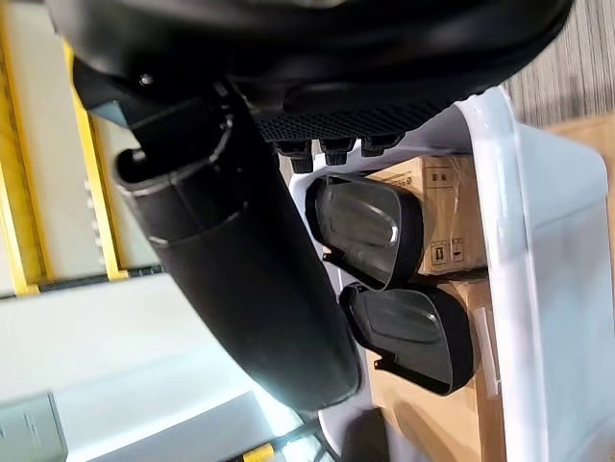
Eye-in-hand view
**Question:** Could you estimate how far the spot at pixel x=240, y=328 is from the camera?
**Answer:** 2.8 in

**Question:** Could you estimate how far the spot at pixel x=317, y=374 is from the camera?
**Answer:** 3.4 in

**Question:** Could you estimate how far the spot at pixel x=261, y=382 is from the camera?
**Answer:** 3.4 in

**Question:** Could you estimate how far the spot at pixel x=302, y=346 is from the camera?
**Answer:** 3.1 in

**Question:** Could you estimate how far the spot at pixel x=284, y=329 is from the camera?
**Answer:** 2.9 in

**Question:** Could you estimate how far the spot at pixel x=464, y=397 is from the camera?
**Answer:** 14.7 in

